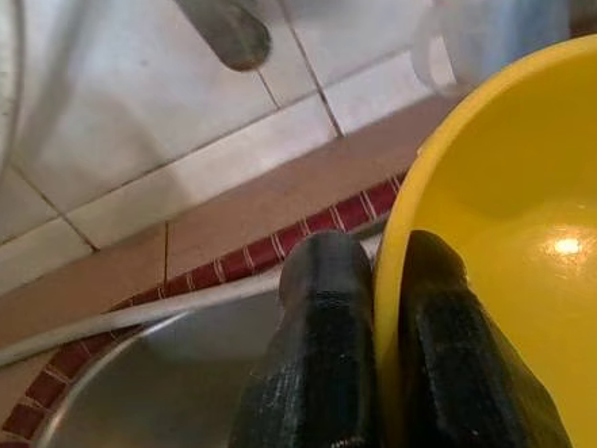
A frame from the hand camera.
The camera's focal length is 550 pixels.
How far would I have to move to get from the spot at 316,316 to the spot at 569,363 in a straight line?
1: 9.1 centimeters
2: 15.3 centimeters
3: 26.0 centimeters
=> 1
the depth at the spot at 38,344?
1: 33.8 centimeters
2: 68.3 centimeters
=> 1
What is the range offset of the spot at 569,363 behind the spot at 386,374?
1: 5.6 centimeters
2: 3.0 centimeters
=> 1
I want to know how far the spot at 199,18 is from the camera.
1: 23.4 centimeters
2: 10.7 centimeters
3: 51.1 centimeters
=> 1
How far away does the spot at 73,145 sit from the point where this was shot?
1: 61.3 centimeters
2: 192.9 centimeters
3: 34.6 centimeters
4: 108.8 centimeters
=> 3
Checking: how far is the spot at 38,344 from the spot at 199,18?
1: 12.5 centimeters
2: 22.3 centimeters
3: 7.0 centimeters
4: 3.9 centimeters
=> 2
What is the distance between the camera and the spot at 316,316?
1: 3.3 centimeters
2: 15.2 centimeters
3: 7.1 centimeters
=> 3
